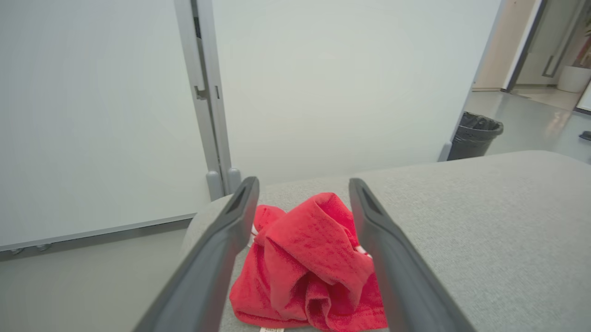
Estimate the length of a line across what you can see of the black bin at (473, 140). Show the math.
Physical span ≈ 14.8 cm
Opposite edges: (455, 134), (488, 146)
Apparent span = √((488 - 455)² + (146 - 134)²) = 35 px
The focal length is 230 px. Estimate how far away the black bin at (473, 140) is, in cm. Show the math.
Depth = focal length × physical span / apparent span = 230 × 14.8 / 35 = 97.3 cm
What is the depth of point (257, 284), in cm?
24.5
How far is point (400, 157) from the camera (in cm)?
98.4
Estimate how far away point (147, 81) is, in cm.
56.8
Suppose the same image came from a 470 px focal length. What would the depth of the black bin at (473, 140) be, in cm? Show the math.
Depth = focal length × physical span / apparent span = 470 × 14.8 / 35 = 198.7 cm
